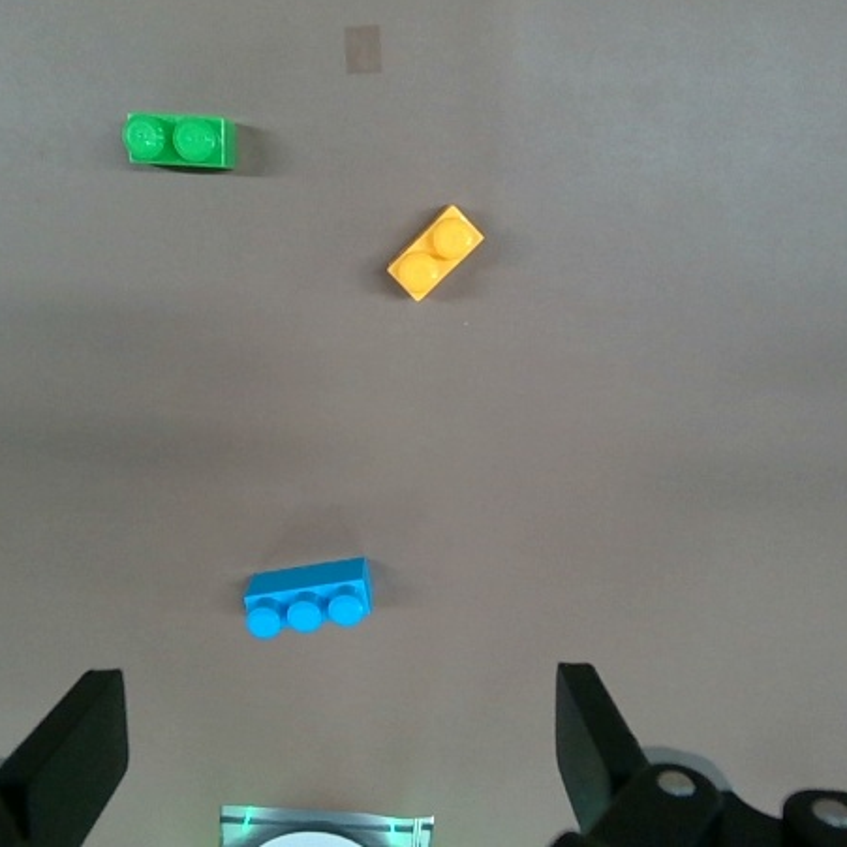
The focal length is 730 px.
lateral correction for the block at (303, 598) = Left
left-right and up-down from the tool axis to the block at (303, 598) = Left by 5.8 centimetres, then down by 12.1 centimetres
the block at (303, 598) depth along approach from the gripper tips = 38.5 centimetres
